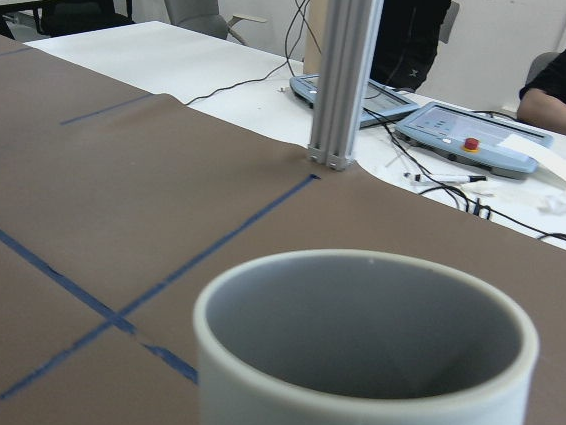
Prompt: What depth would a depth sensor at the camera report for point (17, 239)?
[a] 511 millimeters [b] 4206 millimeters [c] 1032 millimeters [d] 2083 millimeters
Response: a

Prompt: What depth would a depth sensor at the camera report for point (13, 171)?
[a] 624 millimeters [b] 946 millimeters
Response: a

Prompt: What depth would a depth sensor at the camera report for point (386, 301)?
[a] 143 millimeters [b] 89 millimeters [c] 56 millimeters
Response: a

